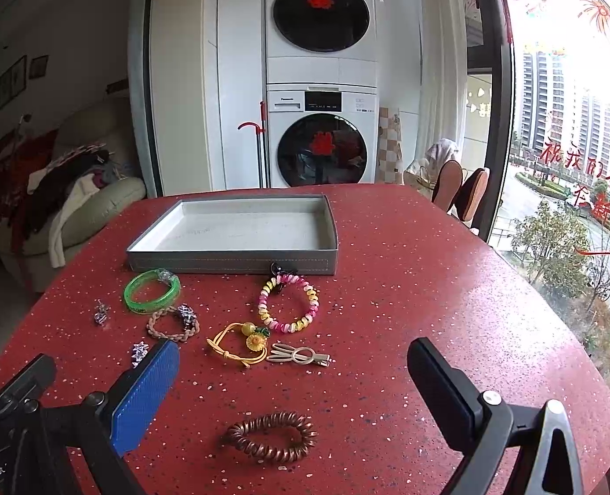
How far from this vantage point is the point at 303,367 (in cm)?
21.4

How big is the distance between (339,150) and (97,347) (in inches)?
55.60

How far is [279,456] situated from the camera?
13.3cm

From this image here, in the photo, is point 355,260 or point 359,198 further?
point 359,198

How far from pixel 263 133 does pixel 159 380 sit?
48.69 inches

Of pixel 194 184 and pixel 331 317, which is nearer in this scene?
pixel 331 317

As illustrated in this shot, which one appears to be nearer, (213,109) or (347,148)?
(213,109)

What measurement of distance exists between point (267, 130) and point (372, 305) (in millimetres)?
1258

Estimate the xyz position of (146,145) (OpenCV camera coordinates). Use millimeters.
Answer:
(-743, -500, 1061)

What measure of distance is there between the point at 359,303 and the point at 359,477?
0.185 meters

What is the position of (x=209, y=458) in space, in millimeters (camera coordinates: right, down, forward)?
(-64, 145, 136)

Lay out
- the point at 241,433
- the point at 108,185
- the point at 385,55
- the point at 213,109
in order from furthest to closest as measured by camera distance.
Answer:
1. the point at 385,55
2. the point at 213,109
3. the point at 108,185
4. the point at 241,433

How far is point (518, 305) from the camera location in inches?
10.55

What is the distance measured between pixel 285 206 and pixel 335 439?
1.354 ft

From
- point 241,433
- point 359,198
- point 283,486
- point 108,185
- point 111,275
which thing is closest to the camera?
point 283,486

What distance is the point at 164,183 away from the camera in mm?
1160

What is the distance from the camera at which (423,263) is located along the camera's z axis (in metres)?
0.357

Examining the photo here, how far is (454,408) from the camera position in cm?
6.4

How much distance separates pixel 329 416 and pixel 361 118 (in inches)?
56.98

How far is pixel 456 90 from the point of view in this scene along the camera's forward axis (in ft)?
3.231

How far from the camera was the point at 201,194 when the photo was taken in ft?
2.071

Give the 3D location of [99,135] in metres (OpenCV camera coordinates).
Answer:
(-1.268, -0.733, 1.218)

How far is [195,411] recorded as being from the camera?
0.552 feet
